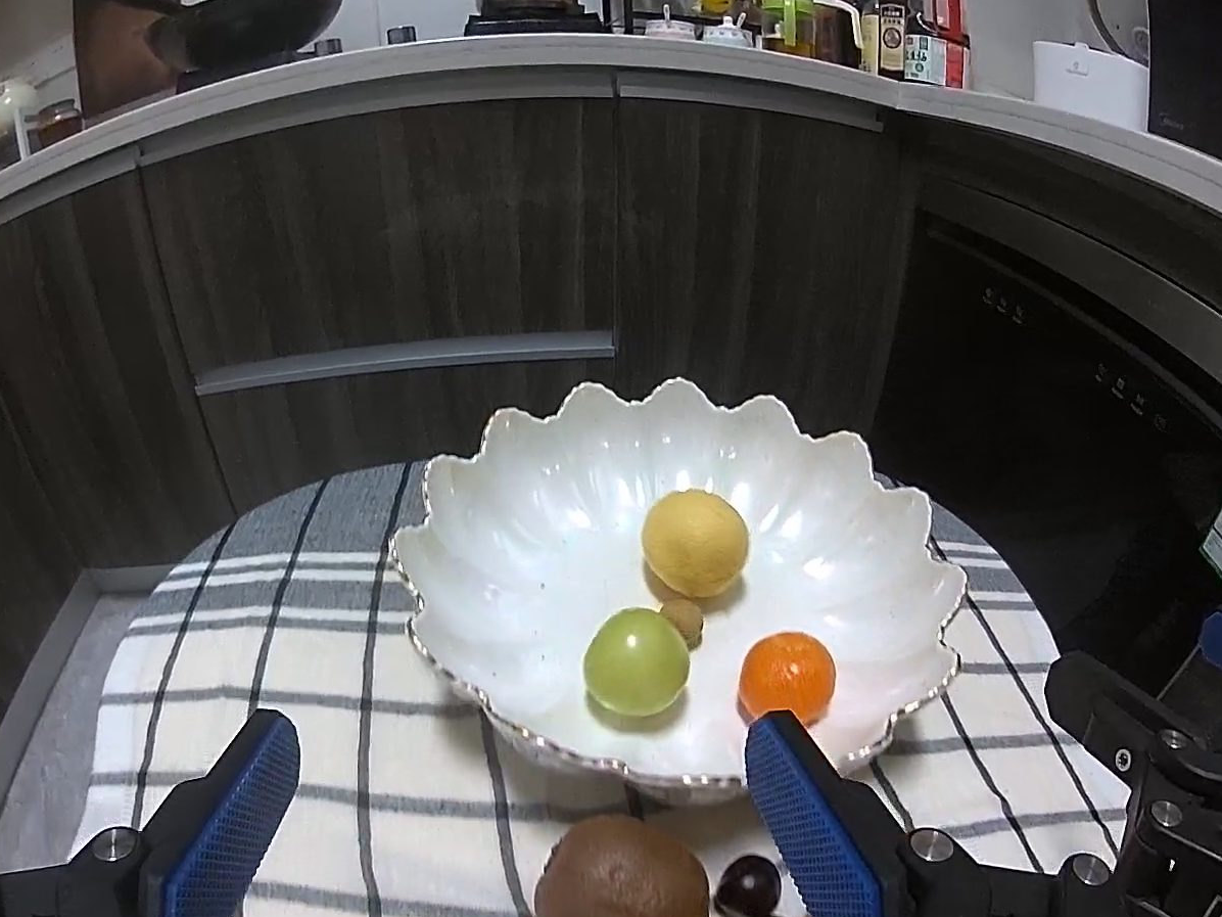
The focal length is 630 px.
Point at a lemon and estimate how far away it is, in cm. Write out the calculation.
Position in the image: (695, 542)
Opposite edges: (652, 507), (738, 579)
Span in the image = √((738 − 652)² + (579 − 507)²) = 112 px
Actual span ≈ 5.9 cm
Depth = focal length × actual span ÷ span in the image = 630 × 5.9 ÷ 112 = 33.2 cm
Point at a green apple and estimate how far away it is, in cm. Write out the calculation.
Position in the image: (633, 661)
Opposite edges: (637, 607), (637, 718)
Span in the image = 718 − 607 = 111 px
Actual span ≈ 4.8 cm
Depth = focal length × actual span ÷ span in the image = 630 × 4.8 ÷ 111 = 27.2 cm
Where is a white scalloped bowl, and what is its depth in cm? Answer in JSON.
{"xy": [529, 506], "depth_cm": 37.6}
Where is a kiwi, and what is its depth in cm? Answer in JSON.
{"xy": [620, 890], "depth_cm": 18.6}
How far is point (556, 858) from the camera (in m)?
0.203
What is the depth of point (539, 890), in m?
0.199
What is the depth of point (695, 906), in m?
0.187
